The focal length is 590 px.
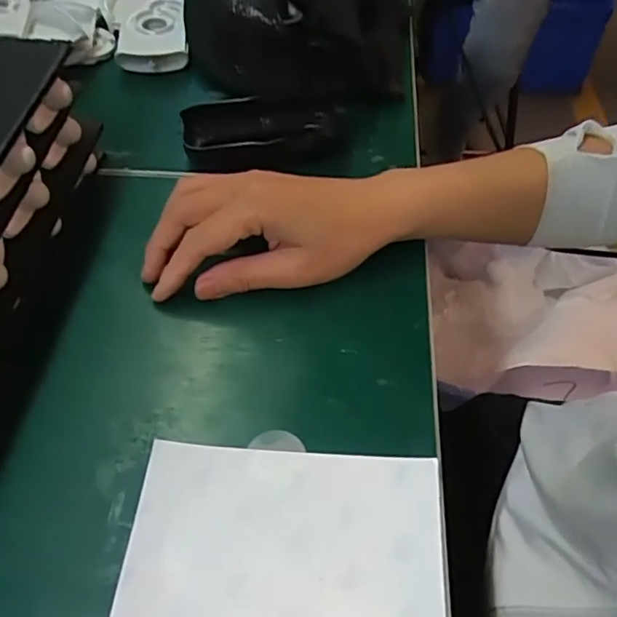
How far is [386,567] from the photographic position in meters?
0.251

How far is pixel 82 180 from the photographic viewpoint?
404mm

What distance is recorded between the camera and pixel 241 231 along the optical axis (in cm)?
31.3

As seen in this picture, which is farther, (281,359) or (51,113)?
(51,113)

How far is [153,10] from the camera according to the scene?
548mm

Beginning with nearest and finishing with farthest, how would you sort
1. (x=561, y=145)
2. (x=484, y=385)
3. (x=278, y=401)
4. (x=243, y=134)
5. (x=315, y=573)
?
(x=315, y=573) → (x=278, y=401) → (x=561, y=145) → (x=243, y=134) → (x=484, y=385)

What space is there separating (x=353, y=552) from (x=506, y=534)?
0.605ft

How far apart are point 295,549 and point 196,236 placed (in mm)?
167

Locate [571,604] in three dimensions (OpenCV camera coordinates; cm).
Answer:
(15.1, 17.0, 33.6)

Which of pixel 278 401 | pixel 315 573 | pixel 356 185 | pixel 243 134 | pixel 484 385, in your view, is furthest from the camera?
pixel 484 385

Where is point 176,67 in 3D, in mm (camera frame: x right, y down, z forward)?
(-113, -206, 500)

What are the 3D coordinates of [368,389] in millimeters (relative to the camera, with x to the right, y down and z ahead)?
(31, 42, 302)

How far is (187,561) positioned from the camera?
9.90 inches

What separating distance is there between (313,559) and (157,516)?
0.238 feet

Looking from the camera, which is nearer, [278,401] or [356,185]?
[278,401]

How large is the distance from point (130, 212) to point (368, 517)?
0.254 m

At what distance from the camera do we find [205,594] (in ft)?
0.797

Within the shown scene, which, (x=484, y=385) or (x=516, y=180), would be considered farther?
(x=484, y=385)

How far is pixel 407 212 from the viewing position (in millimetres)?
334

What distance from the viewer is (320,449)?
28.2 centimetres

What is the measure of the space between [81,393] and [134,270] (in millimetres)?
85

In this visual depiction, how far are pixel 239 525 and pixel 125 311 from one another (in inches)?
5.70

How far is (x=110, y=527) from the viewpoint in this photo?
0.860 ft
